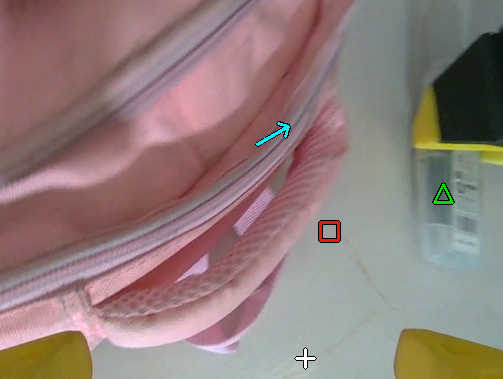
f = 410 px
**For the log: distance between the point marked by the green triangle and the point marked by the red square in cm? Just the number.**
9.0

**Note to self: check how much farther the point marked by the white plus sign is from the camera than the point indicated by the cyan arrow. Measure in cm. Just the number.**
7.3

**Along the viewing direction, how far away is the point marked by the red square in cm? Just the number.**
23.8

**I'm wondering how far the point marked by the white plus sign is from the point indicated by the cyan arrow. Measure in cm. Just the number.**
13.5

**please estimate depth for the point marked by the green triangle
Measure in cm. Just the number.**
27.0

